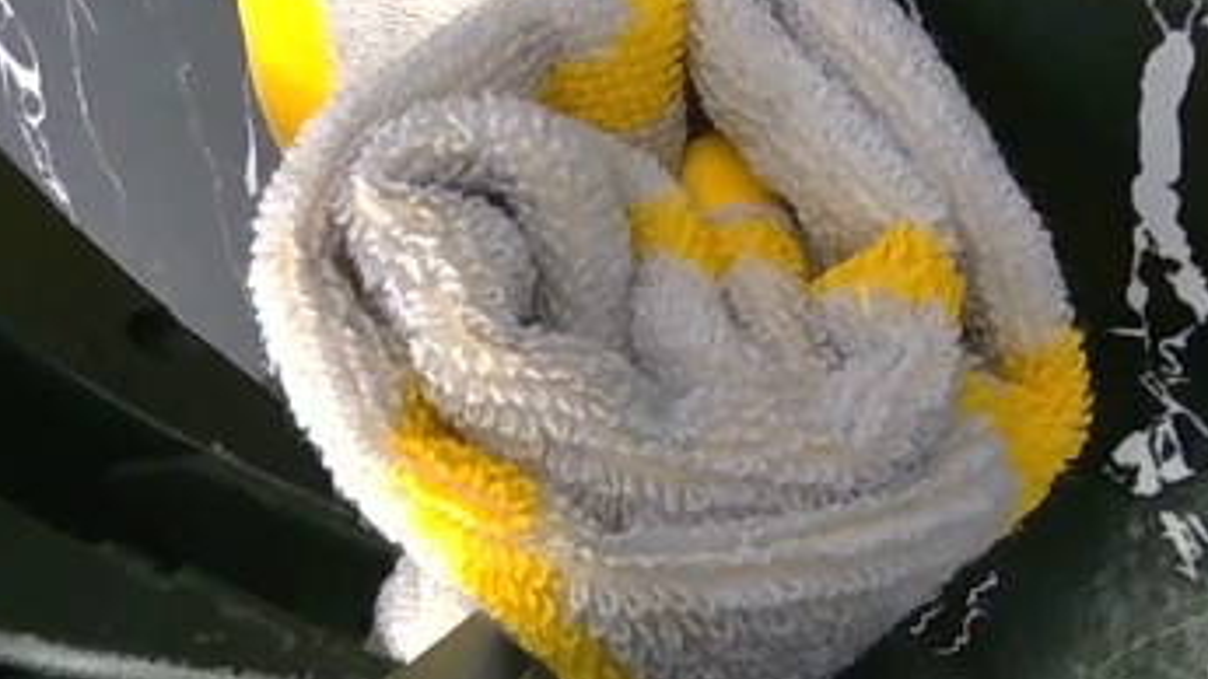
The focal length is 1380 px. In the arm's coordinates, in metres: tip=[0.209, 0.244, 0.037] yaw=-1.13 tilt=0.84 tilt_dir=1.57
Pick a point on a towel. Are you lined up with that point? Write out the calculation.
Towel: at (660, 292)
Where the gripper would land if lowered straight down: (842, 437)
Offset right in the image ≈ 0.013 m (measured parallel to the ground, though from here the point appears left of the landing spot)
Offset up in the image ≈ 0.040 m
Image right, in the arm's axes = (cos(yaw), sin(yaw)) = (cos(-1.13), sin(-1.13)) = (0.427, -0.904)
Image up, in the arm's axes = (-sin(yaw), cos(yaw)) = (0.904, 0.427)
Move = offset right * image right + offset up * image up = 0.013 * (0.427, -0.904) + 0.040 * (0.904, 0.427) = (0.042, 0.005) m
Goal = tip + move = (0.209, 0.244) + (0.042, 0.005) = (0.251, 0.249) m
Length of the move = sqrt(0.042^2 + 0.005^2) = 0.042 m
Lined up (within 0.02 m)? 0.042 >= 0.02, so no
